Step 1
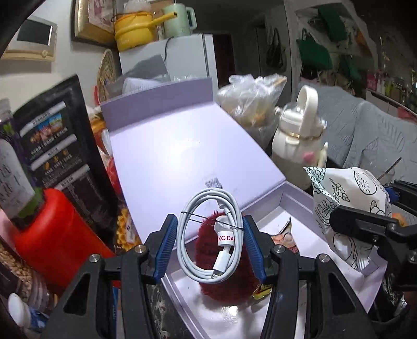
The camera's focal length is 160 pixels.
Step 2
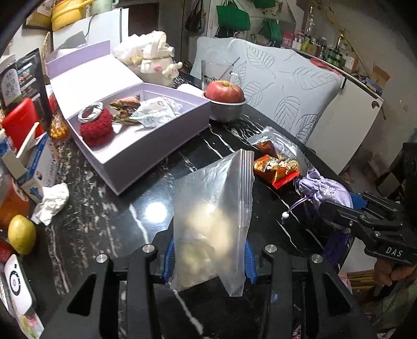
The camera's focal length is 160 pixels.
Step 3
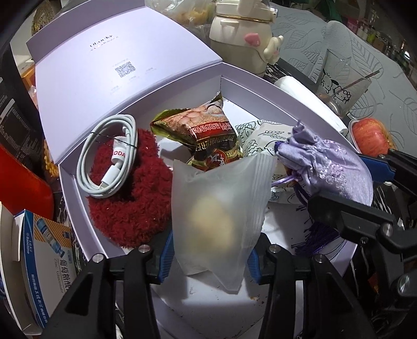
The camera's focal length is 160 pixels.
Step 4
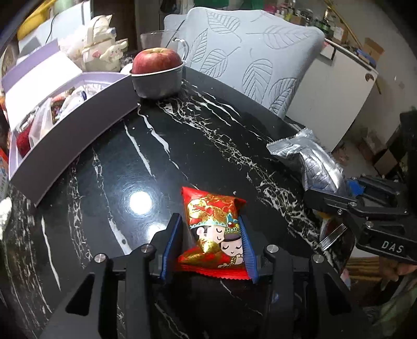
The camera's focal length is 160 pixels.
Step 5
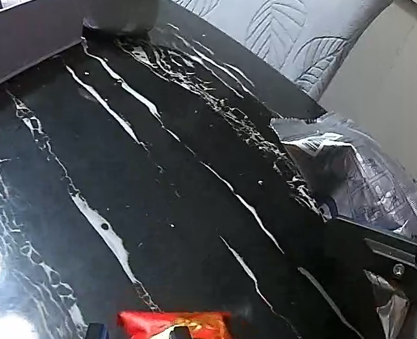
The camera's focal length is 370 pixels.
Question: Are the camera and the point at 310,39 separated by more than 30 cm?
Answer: Yes.

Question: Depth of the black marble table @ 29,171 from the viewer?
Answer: 18.5 cm.

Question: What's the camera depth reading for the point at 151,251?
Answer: 17.6 cm.

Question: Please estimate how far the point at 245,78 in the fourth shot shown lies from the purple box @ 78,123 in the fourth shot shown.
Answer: 37.7 cm.

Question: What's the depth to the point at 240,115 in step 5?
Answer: 28.8 cm.

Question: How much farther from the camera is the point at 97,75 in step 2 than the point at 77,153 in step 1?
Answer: 11.8 cm.

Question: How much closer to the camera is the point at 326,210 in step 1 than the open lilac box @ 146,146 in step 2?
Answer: 11.0 cm.

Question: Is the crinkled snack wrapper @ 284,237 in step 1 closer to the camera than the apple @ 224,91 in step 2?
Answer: Yes.

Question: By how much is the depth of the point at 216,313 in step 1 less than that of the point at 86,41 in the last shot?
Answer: 16.9 cm.

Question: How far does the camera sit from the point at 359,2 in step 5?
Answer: 41.9 cm.

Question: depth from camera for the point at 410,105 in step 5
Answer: 139.1 cm.

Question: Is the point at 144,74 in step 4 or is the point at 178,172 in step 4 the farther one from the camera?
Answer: The point at 144,74 in step 4.

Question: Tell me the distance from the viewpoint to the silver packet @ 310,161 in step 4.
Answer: 12.5 cm.

